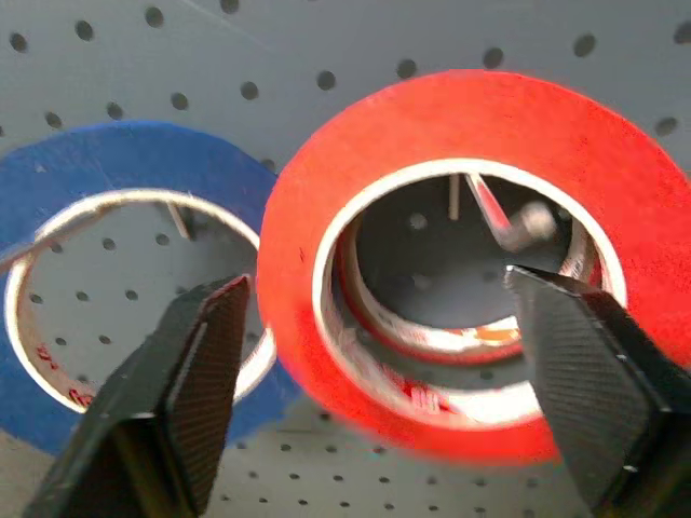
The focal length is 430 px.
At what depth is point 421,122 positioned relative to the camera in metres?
0.102

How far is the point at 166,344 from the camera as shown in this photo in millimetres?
68

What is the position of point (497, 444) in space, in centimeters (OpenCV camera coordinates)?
(4.9, 5.8, 13.1)

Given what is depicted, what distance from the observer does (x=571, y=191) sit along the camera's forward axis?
0.102 meters

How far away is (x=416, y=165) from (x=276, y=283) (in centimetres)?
5.1

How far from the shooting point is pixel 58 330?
199mm

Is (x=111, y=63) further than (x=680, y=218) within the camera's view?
Yes

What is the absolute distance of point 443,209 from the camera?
15.2cm

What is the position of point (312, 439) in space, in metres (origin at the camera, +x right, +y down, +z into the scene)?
(-0.015, 0.097, 0.227)

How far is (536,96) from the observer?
9.6cm

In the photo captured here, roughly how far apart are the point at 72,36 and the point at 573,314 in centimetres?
16.7

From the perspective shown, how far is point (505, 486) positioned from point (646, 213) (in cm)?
17.5

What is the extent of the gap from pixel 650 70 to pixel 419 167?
0.086 m

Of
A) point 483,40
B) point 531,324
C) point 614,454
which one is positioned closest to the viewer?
point 614,454

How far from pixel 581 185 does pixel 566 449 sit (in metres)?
0.060

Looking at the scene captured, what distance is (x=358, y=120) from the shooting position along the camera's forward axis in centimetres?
10.4

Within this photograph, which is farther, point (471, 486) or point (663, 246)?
point (471, 486)

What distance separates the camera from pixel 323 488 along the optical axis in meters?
0.240

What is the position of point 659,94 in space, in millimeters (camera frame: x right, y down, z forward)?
(100, -52, 131)

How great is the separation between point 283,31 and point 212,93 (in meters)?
0.032

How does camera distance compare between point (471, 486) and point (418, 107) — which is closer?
point (418, 107)

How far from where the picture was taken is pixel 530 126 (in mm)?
99

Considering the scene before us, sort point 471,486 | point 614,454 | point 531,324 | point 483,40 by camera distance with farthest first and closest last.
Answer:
point 471,486, point 483,40, point 531,324, point 614,454
